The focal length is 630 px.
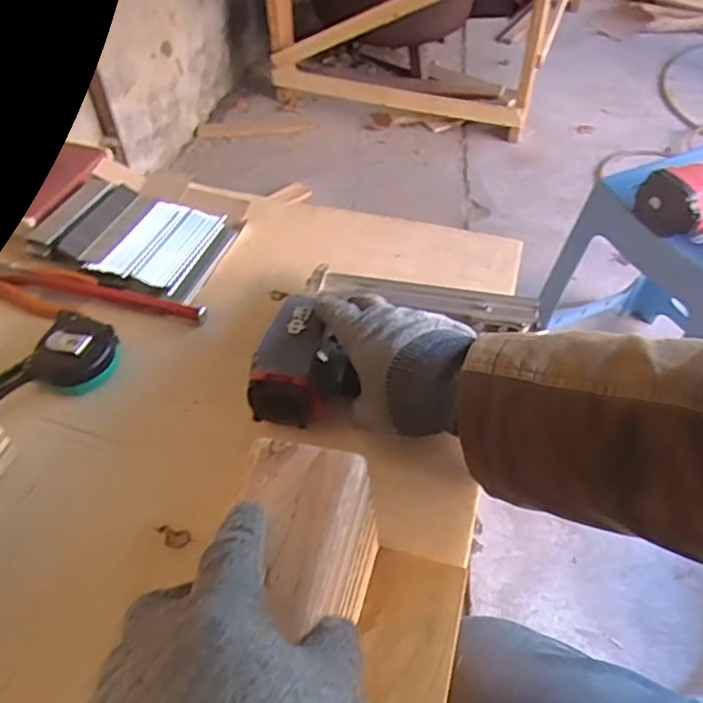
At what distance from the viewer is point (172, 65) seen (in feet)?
5.268

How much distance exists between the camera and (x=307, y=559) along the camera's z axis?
312 millimetres

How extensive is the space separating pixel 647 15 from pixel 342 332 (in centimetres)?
183.6

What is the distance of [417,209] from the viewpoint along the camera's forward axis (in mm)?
1561

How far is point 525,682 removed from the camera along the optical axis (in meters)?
0.459

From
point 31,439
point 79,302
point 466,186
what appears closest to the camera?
point 31,439

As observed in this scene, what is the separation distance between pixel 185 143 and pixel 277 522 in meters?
1.602

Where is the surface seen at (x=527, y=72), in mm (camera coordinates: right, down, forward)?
(444, -706, 1595)

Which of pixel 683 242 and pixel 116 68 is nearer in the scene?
pixel 683 242

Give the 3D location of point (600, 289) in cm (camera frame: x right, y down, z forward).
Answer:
(56.8, -14.2, 143.8)

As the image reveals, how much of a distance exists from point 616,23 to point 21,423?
6.356 feet

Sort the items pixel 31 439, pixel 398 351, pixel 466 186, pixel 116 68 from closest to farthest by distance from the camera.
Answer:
pixel 398 351, pixel 31 439, pixel 116 68, pixel 466 186

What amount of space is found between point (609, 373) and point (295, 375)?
8.89 inches

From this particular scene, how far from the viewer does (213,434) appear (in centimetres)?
50.8

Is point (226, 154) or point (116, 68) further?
point (226, 154)

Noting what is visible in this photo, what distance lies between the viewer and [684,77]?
173.4 centimetres

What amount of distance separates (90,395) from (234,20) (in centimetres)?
168.8

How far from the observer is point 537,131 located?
5.491 ft

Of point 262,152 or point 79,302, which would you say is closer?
point 79,302

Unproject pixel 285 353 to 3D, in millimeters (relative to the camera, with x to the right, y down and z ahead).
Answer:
(-52, 2, 491)

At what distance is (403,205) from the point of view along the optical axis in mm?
1573

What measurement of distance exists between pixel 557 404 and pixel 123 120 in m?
1.408

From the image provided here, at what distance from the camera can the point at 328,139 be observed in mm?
1752
